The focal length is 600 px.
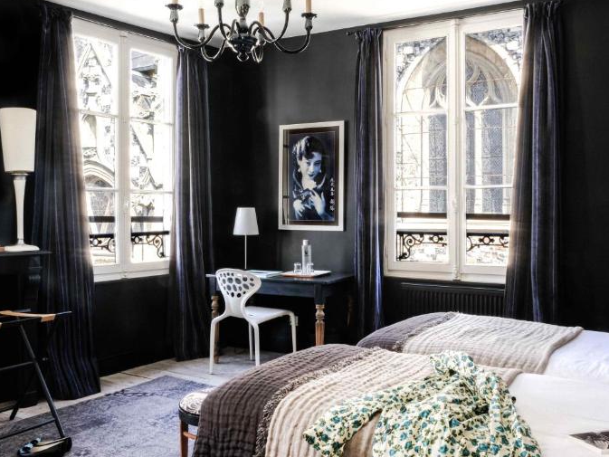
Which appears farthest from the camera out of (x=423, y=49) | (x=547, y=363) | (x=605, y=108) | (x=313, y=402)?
(x=423, y=49)

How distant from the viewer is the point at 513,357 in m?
2.76

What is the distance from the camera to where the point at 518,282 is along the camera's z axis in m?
4.42

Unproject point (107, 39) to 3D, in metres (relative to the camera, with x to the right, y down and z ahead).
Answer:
(-1.62, -1.56, 4.94)

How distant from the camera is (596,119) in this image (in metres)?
4.29

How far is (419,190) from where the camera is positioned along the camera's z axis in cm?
505

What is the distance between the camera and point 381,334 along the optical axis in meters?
3.20

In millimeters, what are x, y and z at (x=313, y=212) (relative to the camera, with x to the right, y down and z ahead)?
(84, -151, 5510)

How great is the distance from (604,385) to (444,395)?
92 cm

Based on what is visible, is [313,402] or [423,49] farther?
[423,49]

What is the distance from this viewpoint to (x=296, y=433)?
2087 mm

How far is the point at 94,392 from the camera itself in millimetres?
4498

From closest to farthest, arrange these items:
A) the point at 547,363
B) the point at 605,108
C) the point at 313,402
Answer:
the point at 313,402
the point at 547,363
the point at 605,108

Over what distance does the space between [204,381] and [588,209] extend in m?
3.14

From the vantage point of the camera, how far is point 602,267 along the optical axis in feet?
14.1

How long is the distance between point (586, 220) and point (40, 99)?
4053 mm

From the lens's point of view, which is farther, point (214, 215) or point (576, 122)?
point (214, 215)

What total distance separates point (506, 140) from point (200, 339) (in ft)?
10.3

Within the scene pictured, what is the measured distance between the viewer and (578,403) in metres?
2.20

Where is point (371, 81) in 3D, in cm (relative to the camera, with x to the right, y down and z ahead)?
(57, -125, 508)

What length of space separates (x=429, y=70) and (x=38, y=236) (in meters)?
3.33

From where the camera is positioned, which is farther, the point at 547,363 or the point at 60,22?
the point at 60,22

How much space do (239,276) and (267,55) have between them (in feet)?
7.56
